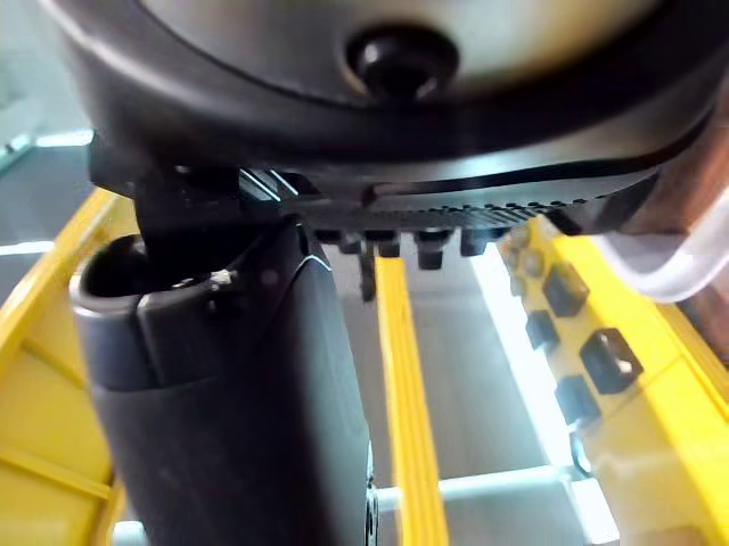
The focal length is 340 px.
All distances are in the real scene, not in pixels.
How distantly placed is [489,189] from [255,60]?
1.79 inches

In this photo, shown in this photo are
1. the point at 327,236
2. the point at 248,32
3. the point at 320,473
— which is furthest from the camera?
the point at 327,236

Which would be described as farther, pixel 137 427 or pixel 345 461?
pixel 345 461

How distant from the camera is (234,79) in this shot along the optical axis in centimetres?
4.9

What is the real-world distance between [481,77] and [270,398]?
61mm

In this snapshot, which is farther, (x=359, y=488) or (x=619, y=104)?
(x=359, y=488)

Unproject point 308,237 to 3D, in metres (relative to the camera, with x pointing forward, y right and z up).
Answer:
(0.075, -0.014, 0.009)

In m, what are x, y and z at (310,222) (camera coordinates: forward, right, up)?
(0.084, -0.015, 0.013)

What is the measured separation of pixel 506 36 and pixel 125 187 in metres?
0.069

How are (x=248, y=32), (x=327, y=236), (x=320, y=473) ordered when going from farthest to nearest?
(x=327, y=236), (x=320, y=473), (x=248, y=32)

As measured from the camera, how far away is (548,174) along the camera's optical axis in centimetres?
6.2

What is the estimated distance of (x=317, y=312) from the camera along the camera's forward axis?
2.95 inches

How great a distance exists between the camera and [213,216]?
64 mm

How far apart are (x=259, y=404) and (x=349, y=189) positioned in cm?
4.2

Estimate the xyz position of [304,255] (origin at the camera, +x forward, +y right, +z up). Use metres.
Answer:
(0.073, -0.014, 0.005)

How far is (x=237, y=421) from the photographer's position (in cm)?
5.7

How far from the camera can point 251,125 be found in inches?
2.04

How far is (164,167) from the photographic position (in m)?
0.061

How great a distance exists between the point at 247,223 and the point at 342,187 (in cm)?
1.9

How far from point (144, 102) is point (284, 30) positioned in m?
0.024

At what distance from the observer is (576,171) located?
0.203ft

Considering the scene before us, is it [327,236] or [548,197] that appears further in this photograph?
[327,236]

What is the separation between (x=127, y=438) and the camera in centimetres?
5.6
